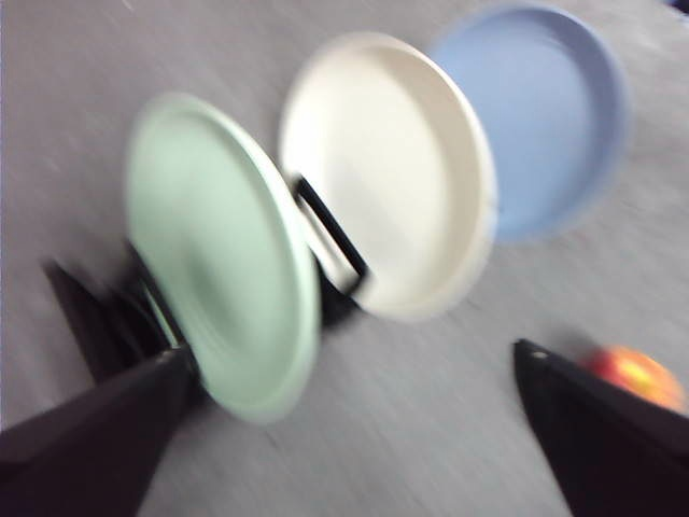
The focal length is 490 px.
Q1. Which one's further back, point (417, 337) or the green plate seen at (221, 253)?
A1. point (417, 337)

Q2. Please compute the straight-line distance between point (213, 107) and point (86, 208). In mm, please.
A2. 164

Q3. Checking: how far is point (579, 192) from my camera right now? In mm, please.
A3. 390

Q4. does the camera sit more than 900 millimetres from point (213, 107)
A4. nope

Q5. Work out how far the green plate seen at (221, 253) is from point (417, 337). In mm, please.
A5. 201

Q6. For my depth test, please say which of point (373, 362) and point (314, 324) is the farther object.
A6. point (373, 362)

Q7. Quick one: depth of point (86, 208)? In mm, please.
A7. 430

